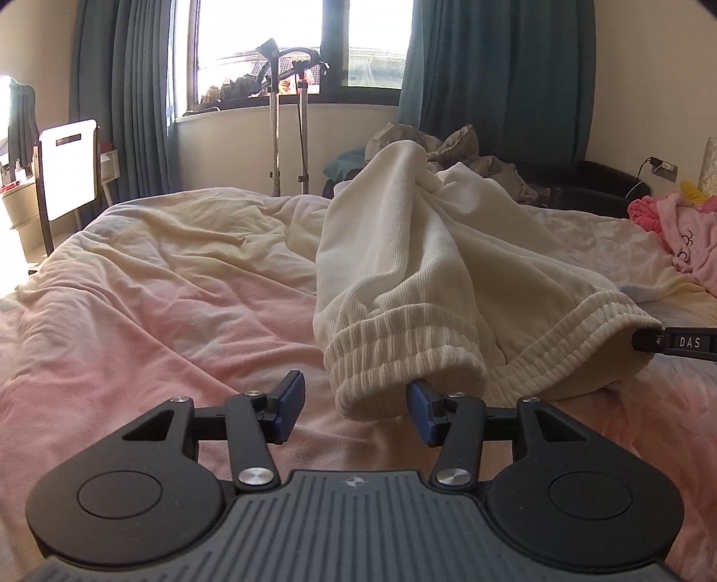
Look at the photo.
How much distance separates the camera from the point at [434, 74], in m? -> 1.350 m.
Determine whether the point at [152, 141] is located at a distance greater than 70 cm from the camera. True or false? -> True.
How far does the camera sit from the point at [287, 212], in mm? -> 498 mm.
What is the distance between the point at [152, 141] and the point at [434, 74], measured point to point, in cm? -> 147.3 cm.
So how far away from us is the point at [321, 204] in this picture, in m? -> 0.515 m.
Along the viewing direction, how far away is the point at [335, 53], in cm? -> 143.8 cm.
